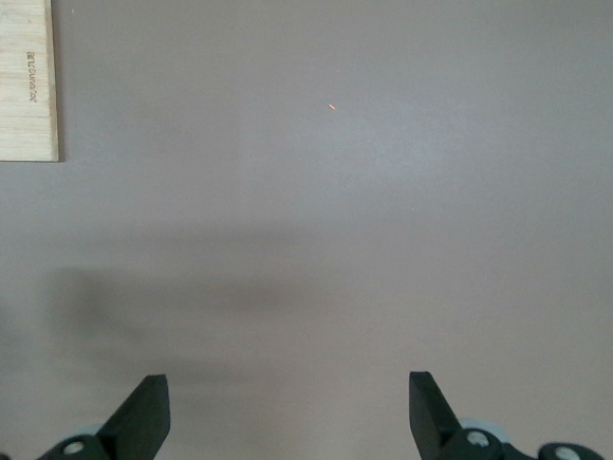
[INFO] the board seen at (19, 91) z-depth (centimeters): 59.6
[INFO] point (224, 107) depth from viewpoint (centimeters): 60.8
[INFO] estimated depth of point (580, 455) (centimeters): 9.2
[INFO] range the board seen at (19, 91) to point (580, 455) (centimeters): 73.9
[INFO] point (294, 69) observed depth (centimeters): 59.8
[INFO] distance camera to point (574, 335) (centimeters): 62.9
